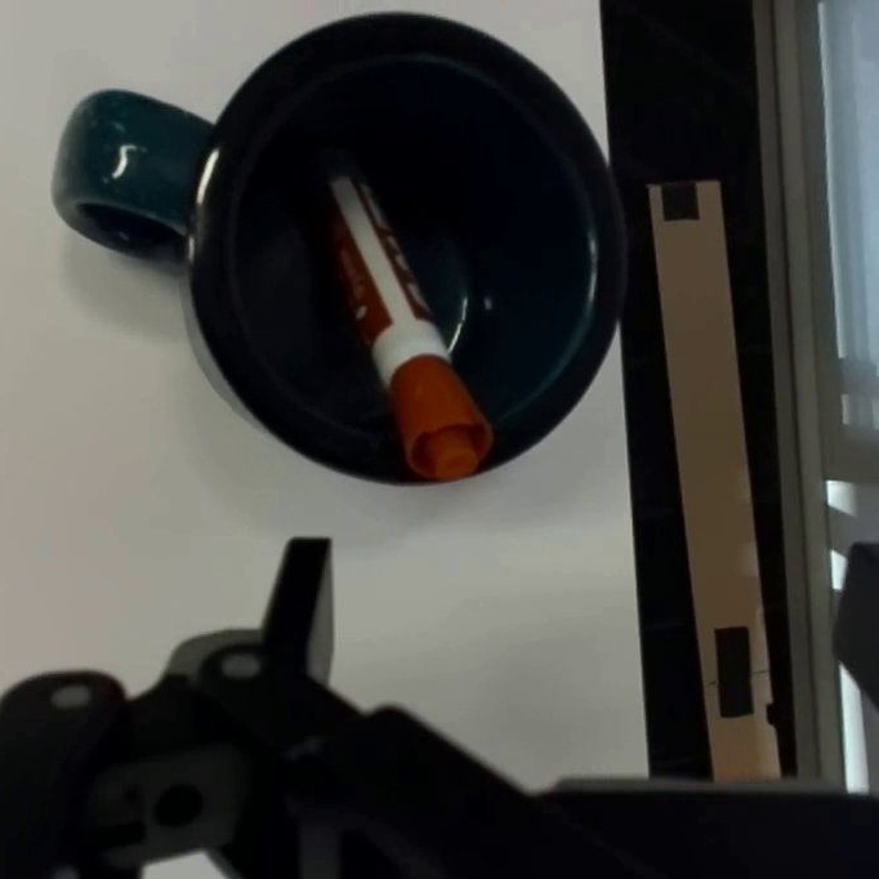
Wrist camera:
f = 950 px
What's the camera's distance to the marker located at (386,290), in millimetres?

232 mm.

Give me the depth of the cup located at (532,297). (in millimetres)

262 mm.

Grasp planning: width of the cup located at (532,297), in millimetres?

105 mm.

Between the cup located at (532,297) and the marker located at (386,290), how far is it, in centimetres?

5.0 cm.

